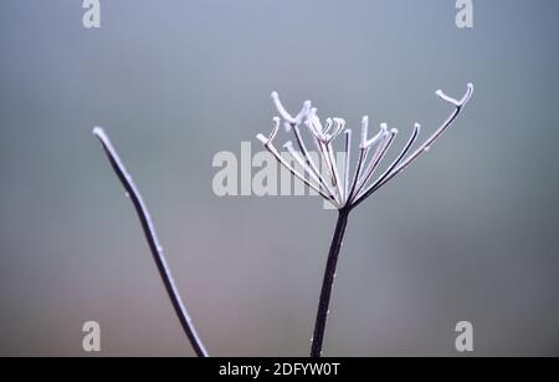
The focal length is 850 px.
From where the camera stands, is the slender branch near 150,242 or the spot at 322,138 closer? I'd say the slender branch near 150,242.
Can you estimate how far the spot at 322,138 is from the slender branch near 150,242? approx 5.3 inches
